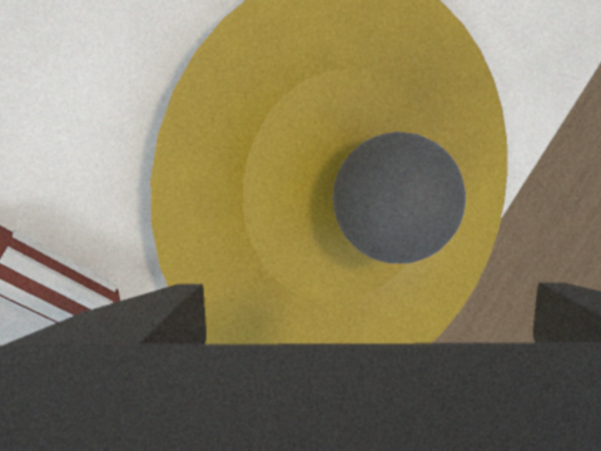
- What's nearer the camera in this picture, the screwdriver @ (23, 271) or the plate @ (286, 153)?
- The screwdriver, I think.
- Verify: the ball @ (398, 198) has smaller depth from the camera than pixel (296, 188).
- yes
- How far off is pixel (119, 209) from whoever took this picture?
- Looks like 249 mm.
